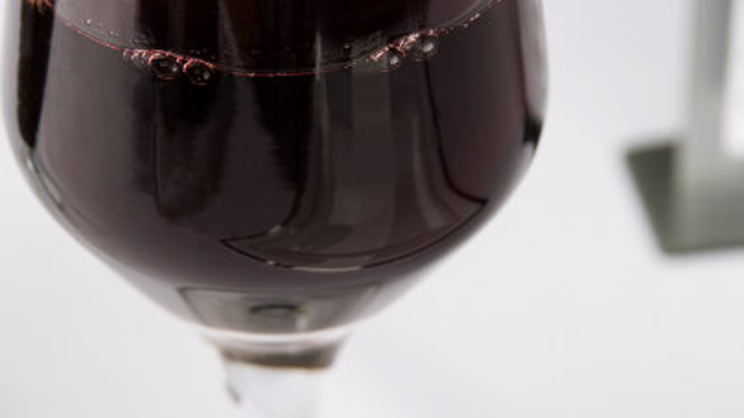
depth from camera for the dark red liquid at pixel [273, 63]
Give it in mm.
352 mm
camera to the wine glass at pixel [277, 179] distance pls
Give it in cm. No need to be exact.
36 cm
